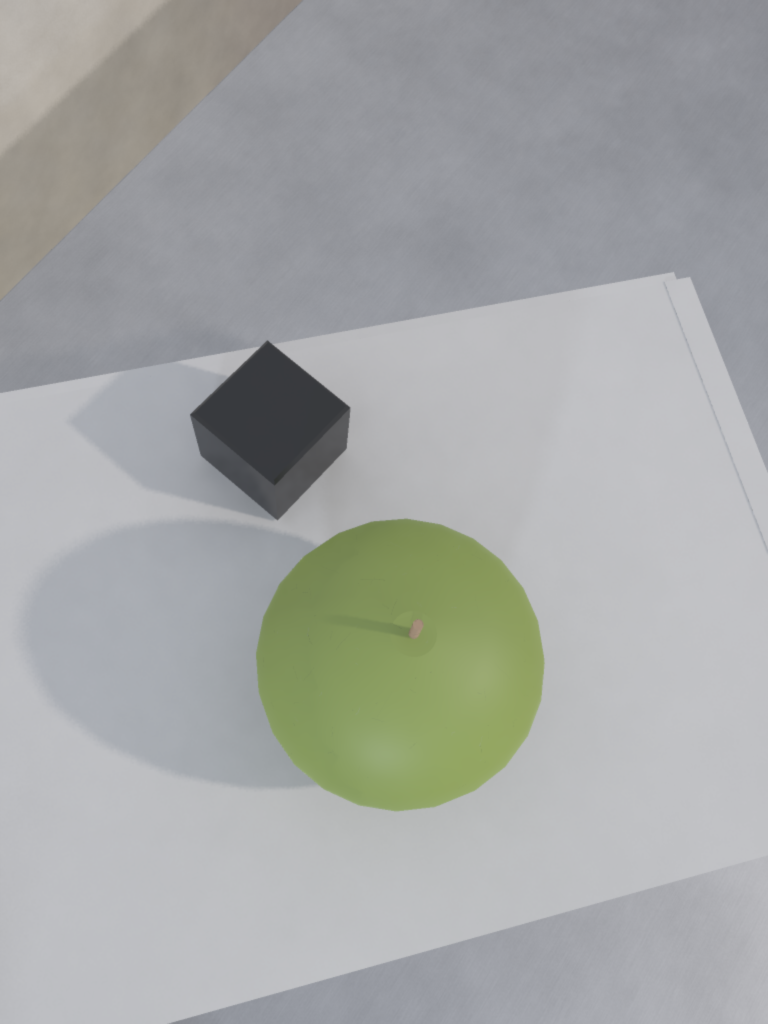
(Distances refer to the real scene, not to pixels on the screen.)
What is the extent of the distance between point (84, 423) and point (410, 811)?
165 millimetres

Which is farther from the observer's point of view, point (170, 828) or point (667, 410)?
point (667, 410)

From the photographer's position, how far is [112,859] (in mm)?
281

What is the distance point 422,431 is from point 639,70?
1.309ft

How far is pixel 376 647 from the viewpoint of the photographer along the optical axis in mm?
234

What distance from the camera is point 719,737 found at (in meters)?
0.306

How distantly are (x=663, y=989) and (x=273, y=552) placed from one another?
282mm

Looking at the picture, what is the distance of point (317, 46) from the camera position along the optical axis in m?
0.596

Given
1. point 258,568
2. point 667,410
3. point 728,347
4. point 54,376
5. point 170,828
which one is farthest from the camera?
point 728,347

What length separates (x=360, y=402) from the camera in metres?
0.336

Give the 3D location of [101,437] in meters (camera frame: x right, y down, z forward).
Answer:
(-0.094, -0.025, 0.324)

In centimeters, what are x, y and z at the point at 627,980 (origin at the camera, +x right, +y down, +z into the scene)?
(10.9, 20.9, 43.4)

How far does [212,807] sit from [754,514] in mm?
202

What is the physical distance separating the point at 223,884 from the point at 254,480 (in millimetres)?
119

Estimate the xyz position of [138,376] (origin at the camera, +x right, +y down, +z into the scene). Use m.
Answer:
(-0.084, -0.046, 0.333)

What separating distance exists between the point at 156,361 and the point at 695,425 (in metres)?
0.294

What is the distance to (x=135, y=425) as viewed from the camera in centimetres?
32.7

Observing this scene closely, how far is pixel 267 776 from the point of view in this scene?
0.292 meters

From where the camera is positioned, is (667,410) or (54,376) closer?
(667,410)

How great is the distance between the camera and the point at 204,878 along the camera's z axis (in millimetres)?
281

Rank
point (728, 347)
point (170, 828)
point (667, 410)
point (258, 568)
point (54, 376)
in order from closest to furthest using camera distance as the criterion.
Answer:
1. point (170, 828)
2. point (258, 568)
3. point (667, 410)
4. point (54, 376)
5. point (728, 347)

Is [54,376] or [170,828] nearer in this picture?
[170,828]

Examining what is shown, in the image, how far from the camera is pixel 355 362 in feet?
1.117
